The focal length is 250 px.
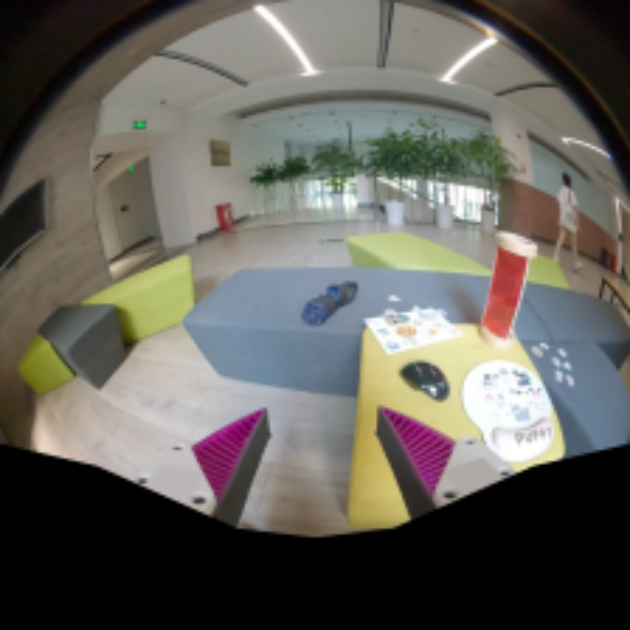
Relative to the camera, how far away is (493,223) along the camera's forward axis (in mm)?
3487

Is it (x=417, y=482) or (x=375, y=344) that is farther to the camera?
(x=375, y=344)

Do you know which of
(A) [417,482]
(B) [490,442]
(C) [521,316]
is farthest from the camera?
(C) [521,316]

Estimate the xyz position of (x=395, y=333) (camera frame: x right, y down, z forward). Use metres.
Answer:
(0.188, 0.044, 0.559)

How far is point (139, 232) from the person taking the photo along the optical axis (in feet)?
18.918

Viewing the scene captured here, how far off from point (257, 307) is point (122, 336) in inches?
49.60

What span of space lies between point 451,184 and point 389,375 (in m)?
5.109

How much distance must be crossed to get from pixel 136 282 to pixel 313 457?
1.581 meters

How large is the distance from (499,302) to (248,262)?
2.558 metres

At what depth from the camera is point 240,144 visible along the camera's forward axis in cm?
495.2

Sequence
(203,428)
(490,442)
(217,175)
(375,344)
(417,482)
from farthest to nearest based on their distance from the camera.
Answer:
(217,175), (203,428), (375,344), (490,442), (417,482)

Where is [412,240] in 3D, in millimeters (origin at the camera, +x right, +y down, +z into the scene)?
(604, -463, 1411)

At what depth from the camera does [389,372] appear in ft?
1.500

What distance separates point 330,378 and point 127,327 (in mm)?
1423

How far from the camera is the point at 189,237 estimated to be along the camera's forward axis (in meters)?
4.290

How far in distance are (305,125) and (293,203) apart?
257.3cm

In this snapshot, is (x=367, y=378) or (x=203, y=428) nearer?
(x=367, y=378)

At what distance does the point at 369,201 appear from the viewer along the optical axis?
533.5 cm

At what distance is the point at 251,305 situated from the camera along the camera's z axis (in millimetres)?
866

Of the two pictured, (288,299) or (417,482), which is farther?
(288,299)

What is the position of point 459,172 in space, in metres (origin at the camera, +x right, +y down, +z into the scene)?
(2.463, -2.414, 3.119)

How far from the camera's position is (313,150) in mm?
6062

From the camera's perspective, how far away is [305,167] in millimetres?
5454
